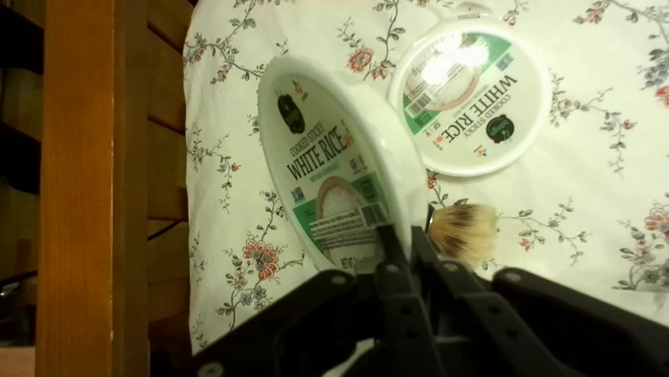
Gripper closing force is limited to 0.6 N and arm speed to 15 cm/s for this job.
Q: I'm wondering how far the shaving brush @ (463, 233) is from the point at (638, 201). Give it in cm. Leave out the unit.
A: 14.6
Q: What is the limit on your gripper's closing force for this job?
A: 0.6 N
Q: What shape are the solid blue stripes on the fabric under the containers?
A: The fabric has no solid blue stripes; it is white with a floral pattern.
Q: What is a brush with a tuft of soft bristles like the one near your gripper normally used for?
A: It is normally used to work up shaving lather and spread it on the face.
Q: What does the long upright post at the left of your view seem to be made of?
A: Wood
